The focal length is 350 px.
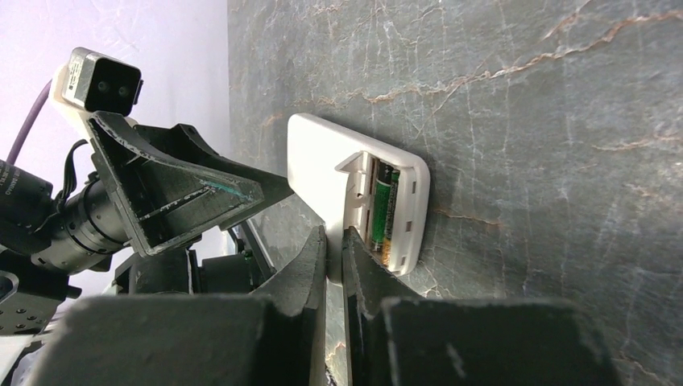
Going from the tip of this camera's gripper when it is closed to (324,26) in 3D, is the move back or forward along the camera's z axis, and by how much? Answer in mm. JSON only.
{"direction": "forward", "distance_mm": 68}

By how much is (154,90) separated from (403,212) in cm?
58.7

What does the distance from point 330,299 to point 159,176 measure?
190 millimetres

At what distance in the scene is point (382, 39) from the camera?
16.3 cm

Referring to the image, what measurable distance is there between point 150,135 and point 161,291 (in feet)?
0.541

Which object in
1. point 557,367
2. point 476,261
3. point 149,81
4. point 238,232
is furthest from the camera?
point 149,81

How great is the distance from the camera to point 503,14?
105 millimetres

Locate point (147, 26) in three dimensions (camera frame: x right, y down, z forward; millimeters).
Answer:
(-304, -265, 547)

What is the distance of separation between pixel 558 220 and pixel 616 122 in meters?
0.028

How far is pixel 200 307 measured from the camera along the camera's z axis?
0.034 metres

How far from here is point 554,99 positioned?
0.307ft

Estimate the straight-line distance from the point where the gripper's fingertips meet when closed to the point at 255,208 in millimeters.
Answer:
150

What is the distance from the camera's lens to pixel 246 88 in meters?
0.435

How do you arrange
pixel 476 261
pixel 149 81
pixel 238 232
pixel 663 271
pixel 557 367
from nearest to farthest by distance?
pixel 557 367, pixel 663 271, pixel 476 261, pixel 238 232, pixel 149 81

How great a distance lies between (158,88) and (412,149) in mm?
574

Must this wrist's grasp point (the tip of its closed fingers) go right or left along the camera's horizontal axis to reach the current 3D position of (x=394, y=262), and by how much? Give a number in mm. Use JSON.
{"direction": "right", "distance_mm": 25}

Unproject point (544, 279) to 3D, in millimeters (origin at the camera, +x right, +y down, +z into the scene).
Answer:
(59, 25, 100)

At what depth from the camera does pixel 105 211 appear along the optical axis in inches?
10.15

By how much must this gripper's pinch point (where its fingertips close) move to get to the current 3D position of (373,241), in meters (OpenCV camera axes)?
(0.017, 0.004, 0.006)

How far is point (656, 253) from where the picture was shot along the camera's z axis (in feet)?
0.250

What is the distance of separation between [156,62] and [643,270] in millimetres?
660

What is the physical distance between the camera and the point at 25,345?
31.9 centimetres

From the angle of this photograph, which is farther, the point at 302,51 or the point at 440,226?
the point at 302,51

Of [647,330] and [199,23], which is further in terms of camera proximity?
[199,23]

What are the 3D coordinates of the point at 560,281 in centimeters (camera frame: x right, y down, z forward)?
(6.1, 2.4, 9.6)

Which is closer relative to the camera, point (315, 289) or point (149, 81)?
point (315, 289)

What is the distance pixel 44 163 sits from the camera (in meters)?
0.553
